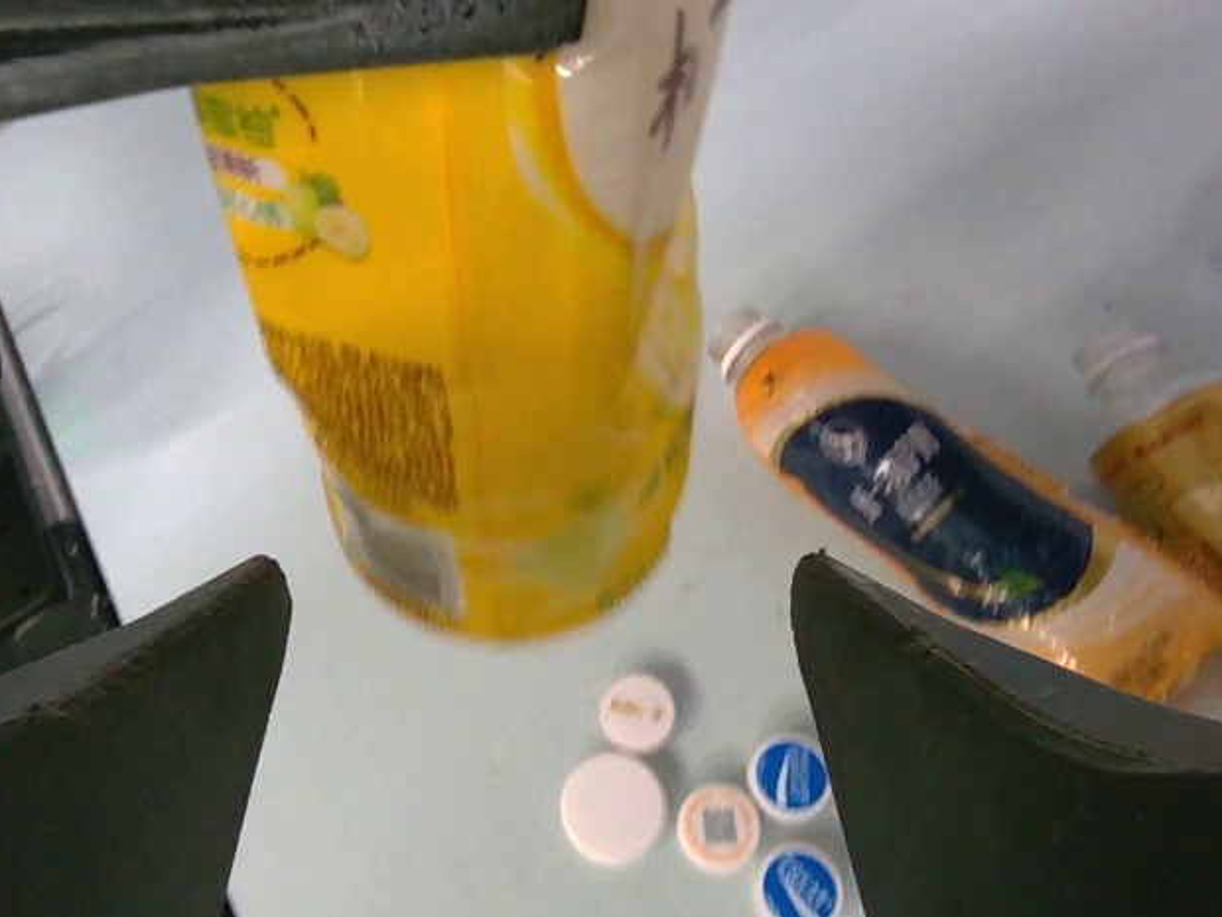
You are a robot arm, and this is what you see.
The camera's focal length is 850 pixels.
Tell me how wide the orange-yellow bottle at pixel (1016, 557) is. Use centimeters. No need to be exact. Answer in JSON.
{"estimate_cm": 6}

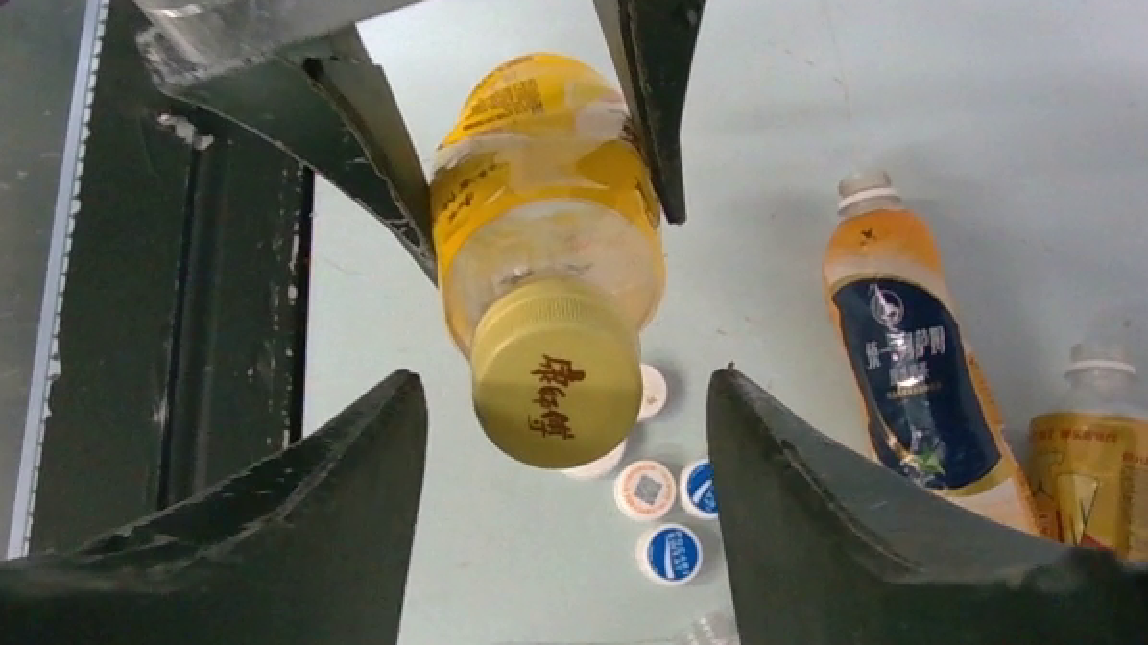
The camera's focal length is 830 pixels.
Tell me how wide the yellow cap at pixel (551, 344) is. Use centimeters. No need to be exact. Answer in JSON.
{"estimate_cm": 3}

